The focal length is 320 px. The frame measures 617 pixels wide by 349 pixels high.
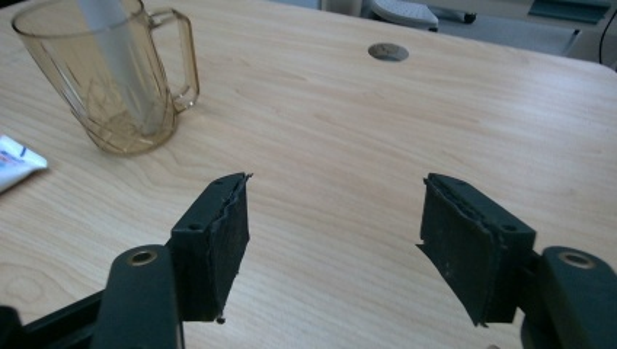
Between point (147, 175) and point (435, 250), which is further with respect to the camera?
point (147, 175)

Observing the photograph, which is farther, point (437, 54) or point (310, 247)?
point (437, 54)

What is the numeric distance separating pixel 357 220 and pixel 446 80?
21.6 centimetres

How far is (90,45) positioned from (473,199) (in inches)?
8.78

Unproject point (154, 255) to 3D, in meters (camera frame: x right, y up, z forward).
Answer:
(-0.032, -0.017, 0.067)

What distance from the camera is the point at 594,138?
28.0cm

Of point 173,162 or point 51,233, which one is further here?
point 173,162

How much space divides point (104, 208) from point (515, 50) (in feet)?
1.56

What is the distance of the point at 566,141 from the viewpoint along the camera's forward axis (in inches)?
10.88

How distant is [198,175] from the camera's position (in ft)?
0.80

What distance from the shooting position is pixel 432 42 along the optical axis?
1.330 ft

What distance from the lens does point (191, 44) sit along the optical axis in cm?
26.5

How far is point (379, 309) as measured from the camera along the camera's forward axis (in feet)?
0.58

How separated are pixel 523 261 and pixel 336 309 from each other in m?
0.13

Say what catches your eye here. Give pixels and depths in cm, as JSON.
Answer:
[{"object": "mug", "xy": [109, 80], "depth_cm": 21.2}]

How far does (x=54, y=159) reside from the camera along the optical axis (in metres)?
0.26

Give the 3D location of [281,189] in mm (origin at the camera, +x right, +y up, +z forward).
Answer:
(-20, -12, 235)

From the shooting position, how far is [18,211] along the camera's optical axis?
0.719 ft
